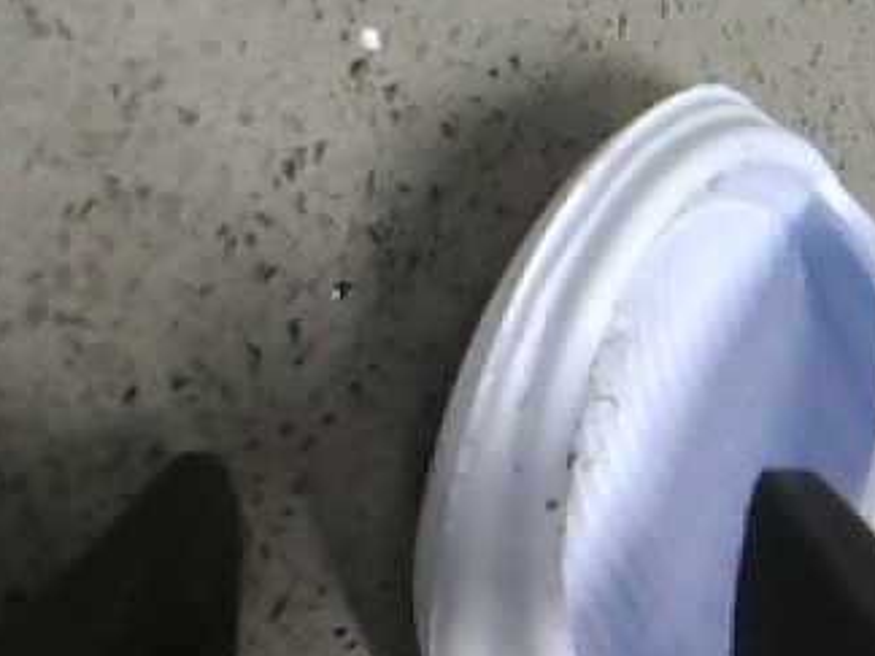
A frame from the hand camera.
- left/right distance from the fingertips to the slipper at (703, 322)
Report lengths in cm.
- right by 2.6 centimeters
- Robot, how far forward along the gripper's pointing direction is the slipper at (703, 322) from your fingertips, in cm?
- approx. 5.3 centimeters
